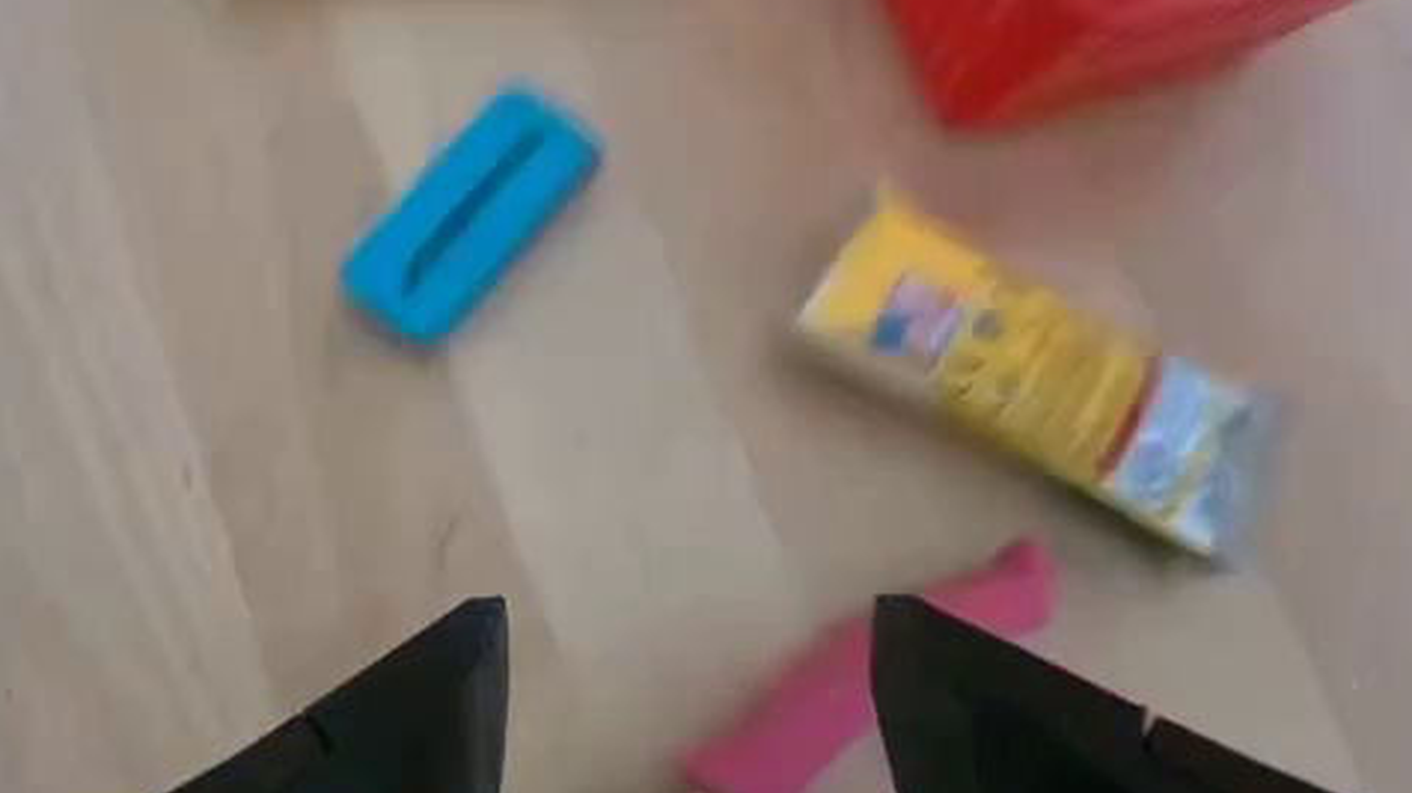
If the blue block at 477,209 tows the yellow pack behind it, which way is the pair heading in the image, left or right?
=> left
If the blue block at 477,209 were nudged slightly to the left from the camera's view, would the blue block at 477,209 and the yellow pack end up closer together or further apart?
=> further apart
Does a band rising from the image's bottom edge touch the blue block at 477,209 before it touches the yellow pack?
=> no
